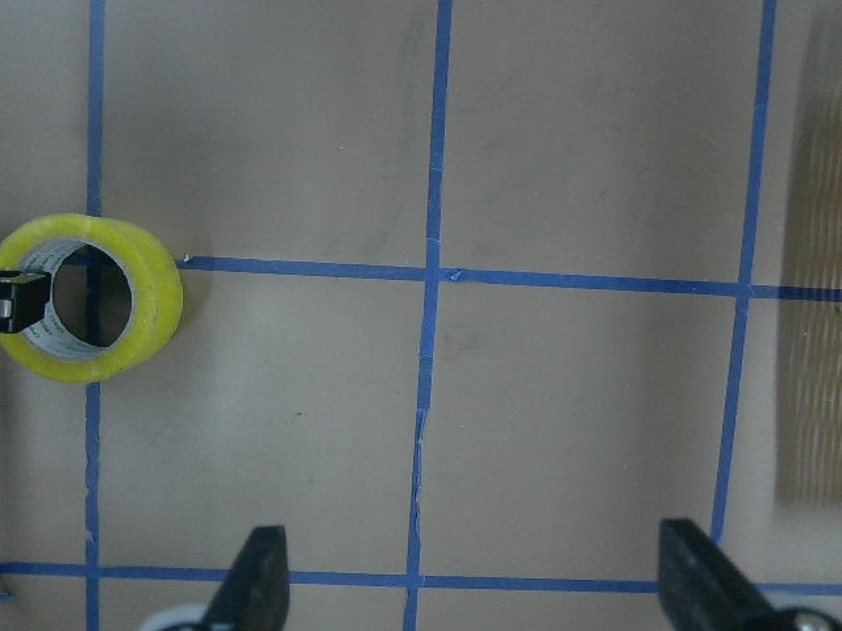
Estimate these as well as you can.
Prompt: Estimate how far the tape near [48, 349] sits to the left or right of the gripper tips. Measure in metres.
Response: 0.263 m left.

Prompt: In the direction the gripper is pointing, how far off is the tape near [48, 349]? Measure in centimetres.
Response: 24.7 cm.

